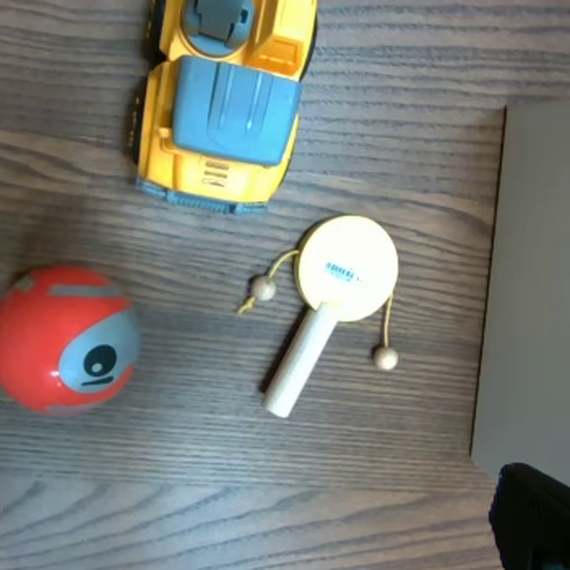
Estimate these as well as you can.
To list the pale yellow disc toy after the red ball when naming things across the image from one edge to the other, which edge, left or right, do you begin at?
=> left
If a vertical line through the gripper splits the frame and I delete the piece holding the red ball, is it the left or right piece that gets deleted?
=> left
